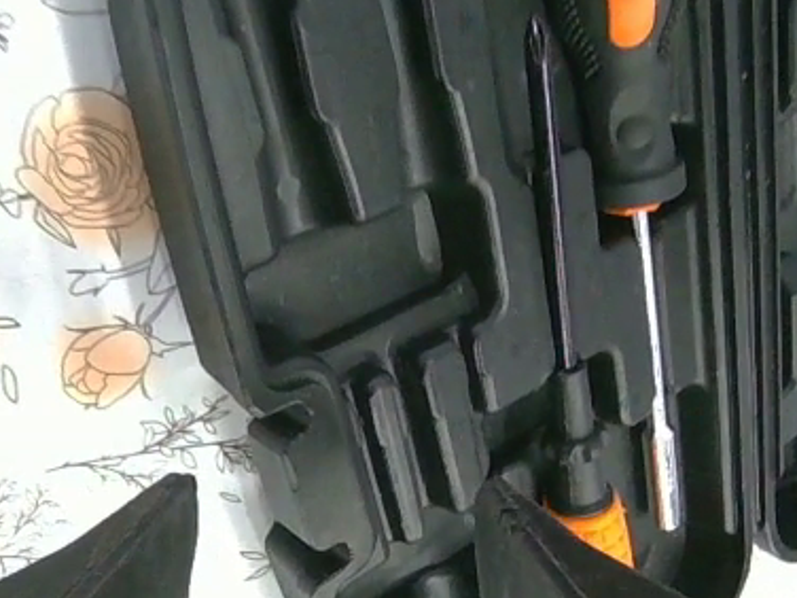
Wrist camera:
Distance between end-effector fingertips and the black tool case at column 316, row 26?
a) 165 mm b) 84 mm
b)
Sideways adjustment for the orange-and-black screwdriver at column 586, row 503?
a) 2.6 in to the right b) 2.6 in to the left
a)
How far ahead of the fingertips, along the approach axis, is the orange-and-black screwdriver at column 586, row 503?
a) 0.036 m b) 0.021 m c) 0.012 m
a)
